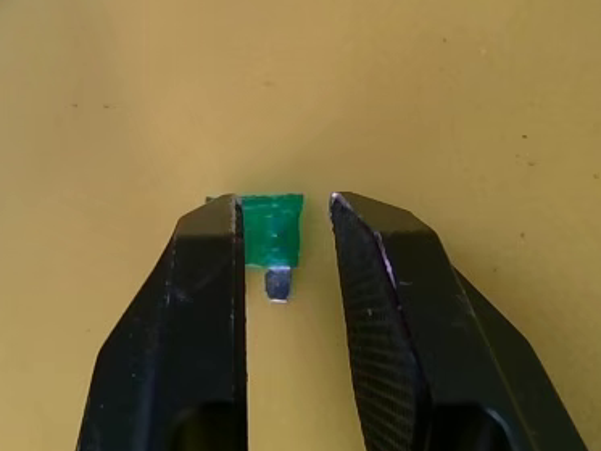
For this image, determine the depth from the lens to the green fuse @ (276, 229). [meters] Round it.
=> 0.11 meters
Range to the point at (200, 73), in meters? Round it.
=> 0.12 meters
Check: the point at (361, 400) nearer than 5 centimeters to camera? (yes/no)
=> No
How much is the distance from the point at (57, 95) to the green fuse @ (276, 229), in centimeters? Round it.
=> 7 centimeters
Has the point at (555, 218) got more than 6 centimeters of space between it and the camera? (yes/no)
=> Yes
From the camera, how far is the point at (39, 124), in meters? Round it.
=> 0.15 meters
